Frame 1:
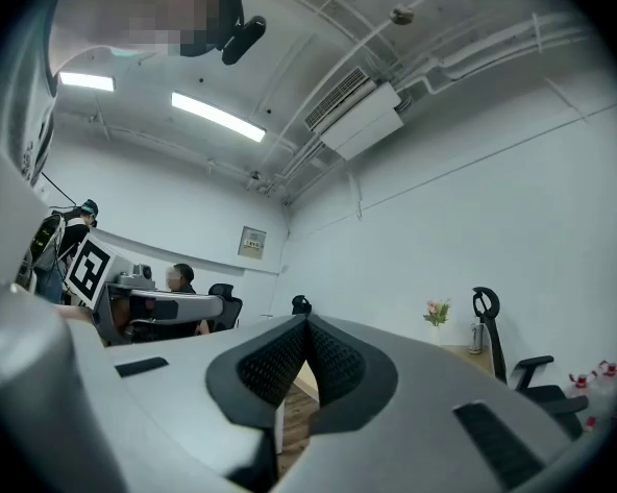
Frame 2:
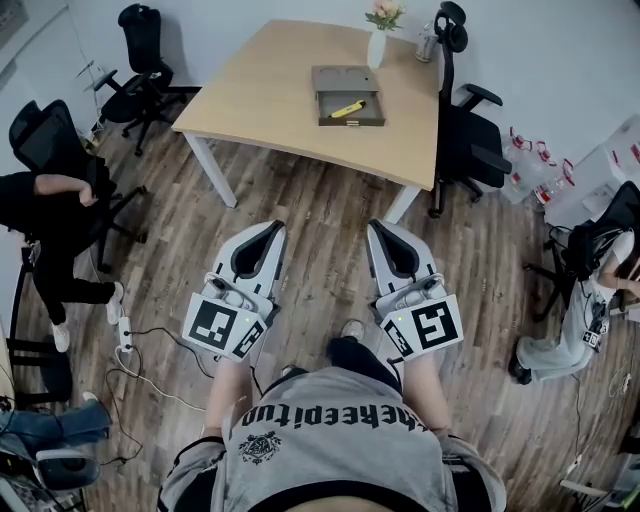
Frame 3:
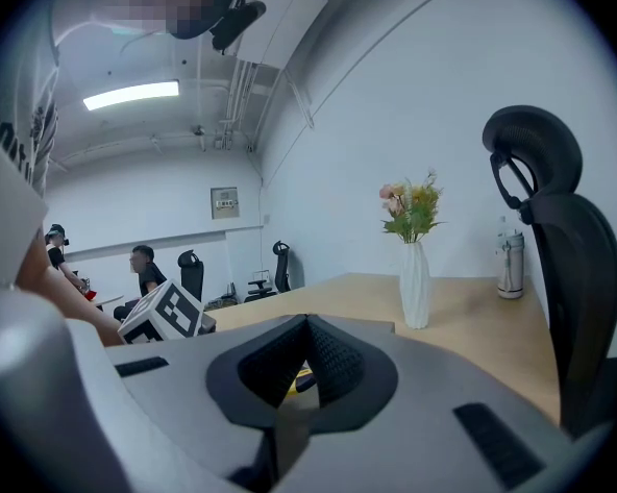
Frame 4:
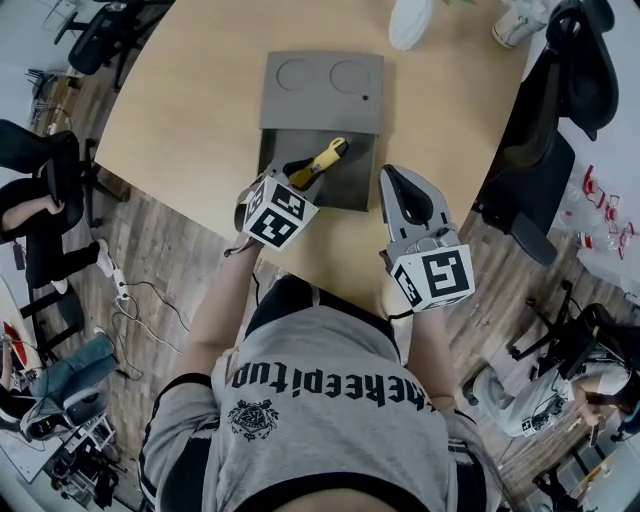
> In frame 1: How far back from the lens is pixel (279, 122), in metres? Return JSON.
{"estimate_m": 1.96}
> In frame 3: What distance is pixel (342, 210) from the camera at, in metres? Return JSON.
{"estimate_m": 1.12}
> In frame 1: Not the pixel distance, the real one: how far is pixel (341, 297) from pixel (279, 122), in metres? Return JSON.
{"estimate_m": 2.59}
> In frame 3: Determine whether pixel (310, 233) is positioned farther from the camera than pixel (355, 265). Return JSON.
{"estimate": true}
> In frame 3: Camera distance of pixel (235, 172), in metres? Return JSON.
{"estimate_m": 2.57}
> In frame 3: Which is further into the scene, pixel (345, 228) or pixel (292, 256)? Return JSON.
{"estimate": "pixel (292, 256)"}
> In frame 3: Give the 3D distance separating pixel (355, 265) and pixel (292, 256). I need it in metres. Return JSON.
{"estimate_m": 1.09}
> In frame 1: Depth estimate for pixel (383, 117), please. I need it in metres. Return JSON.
{"estimate_m": 1.28}
